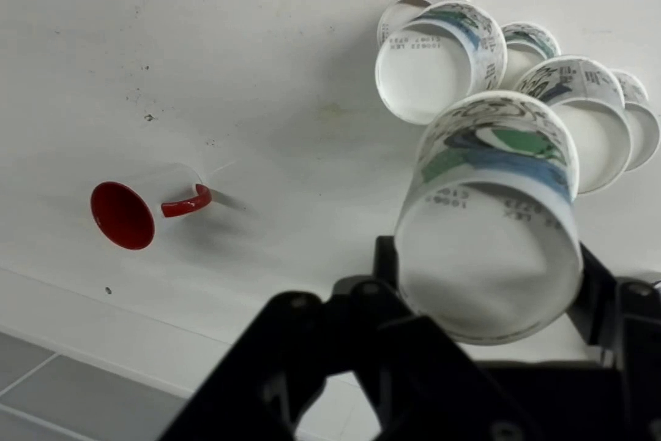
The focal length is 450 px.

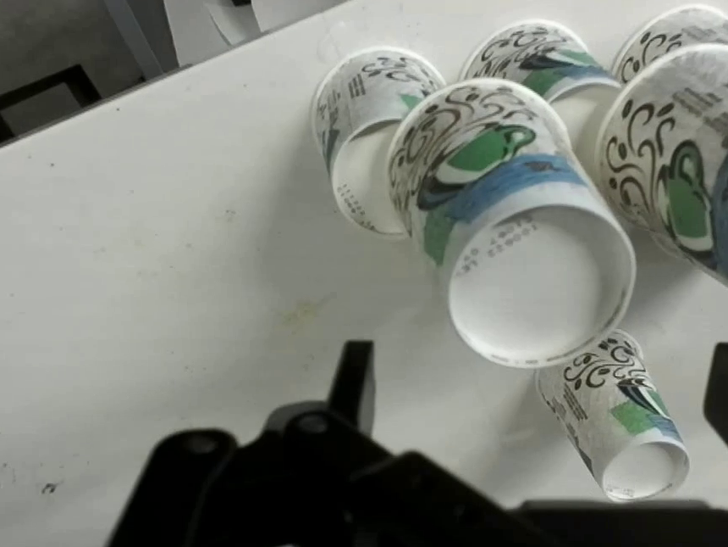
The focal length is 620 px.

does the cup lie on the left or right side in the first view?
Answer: left
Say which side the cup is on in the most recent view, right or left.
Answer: right
